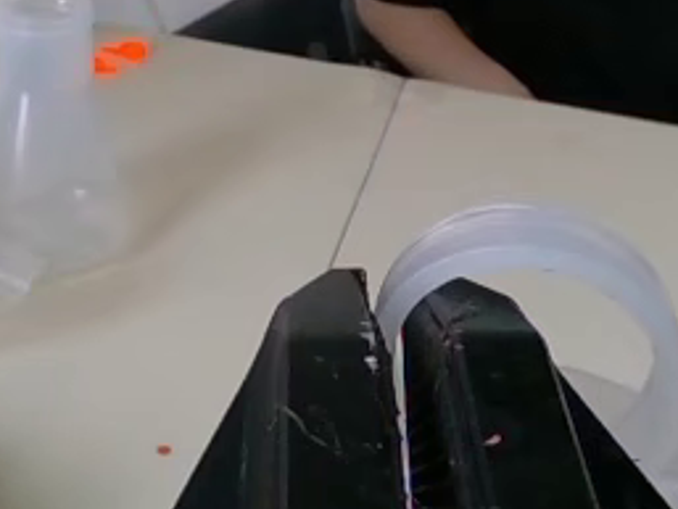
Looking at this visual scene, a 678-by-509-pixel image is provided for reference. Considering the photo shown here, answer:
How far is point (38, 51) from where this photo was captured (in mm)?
478

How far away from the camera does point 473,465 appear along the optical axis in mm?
69

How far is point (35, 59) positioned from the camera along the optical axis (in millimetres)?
478

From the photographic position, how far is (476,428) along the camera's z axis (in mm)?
71

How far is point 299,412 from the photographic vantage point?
72 millimetres

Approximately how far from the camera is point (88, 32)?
0.50 metres

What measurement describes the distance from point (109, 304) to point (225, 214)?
0.11 m

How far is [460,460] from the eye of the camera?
70mm

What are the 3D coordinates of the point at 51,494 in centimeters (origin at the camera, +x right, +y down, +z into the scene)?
(-10.7, 9.0, 38.5)

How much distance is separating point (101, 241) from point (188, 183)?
0.09 meters

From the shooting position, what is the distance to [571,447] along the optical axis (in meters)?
0.07

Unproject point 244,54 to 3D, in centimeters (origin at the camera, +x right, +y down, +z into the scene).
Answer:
(-7.4, -15.3, 79.2)

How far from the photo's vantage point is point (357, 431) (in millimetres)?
71

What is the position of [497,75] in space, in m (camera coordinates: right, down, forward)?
(0.156, -0.179, 1.044)
